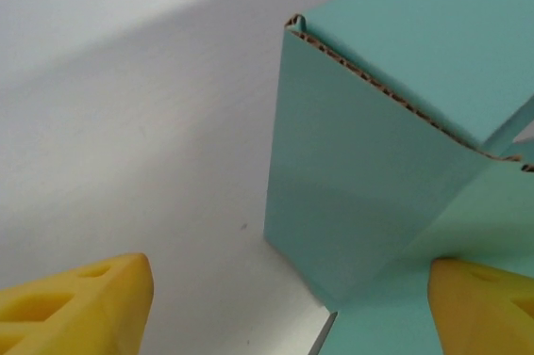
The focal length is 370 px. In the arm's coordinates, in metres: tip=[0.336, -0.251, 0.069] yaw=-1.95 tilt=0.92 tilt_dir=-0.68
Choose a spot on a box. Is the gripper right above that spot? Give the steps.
Box: pixel (415, 74)
Where the gripper would land: (245, 279)
Gap right in the picture ≈ 0.002 m
Gap up in the picture ≈ 0.030 m
Picture right, in the arm's axes = (cos(yaw), sin(yaw)) = (cos(-1.95), sin(-1.95)) = (-0.370, -0.929)
Picture up, in the arm's axes = (-sin(yaw), cos(yaw)) = (0.929, -0.370)
Move = gap right × picture right + gap up × picture up = 0.002 × (-0.370, -0.929) + 0.030 × (0.929, -0.370) = (0.027, -0.013) m
Goal = tip + move = (0.336, -0.251) + (0.027, -0.013) = (0.363, -0.264) m
Distance to move = √(0.027² + (-0.013)²) = 0.030 m
Lined up (within 0.02 m)? 0.030 ≥ 0.02, so no
